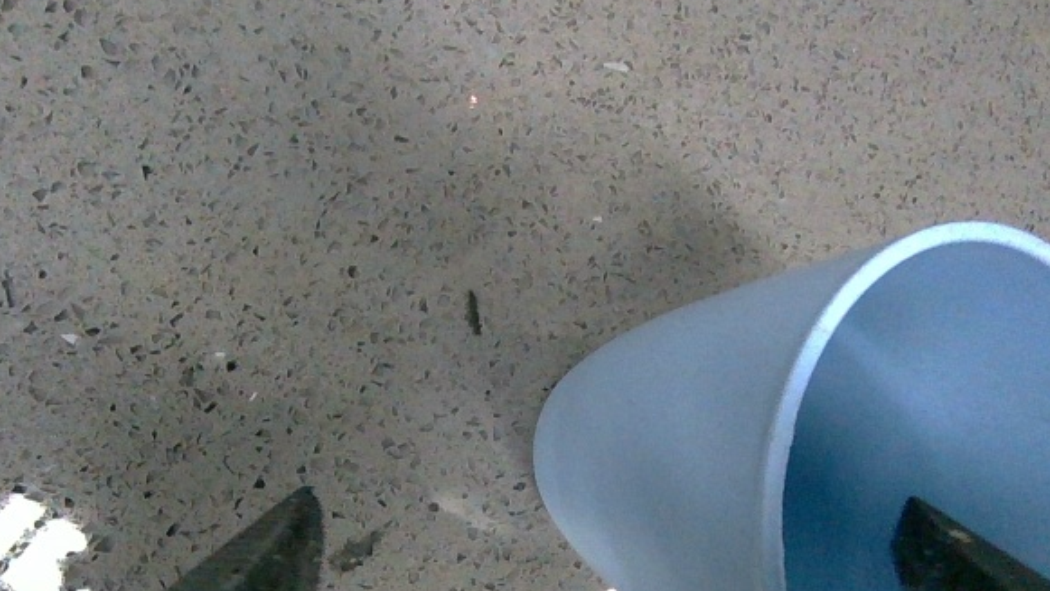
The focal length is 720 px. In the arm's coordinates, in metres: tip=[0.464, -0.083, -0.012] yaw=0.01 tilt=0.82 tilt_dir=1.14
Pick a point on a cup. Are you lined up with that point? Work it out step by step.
Cup: at (736, 485)
Where the gripper would land if it went straight down: (608, 516)
Error right in the image ≈ 0.004 m
Error up in the image ≈ 0.003 m
Image right, in the arm's axes = (cos(yaw), sin(yaw)) = (cos(0.01), sin(0.01)) = (1.000, 0.010)
Image up, in the arm's axes = (-sin(yaw), cos(yaw)) = (-0.010, 1.000)
Move = error right * image right + error up * image up = 0.004 * (1.000, 0.010) + 0.003 * (-0.010, 1.000) = (0.004, 0.003) m
Goal = tip + move = (0.464, -0.083) + (0.004, 0.003) = (0.468, -0.080) m
Distance to move = sqrt(0.004^2 + 0.003^2) = 0.005 m
Lined up (within 0.02 m)? 0.005 < 0.02, so yes
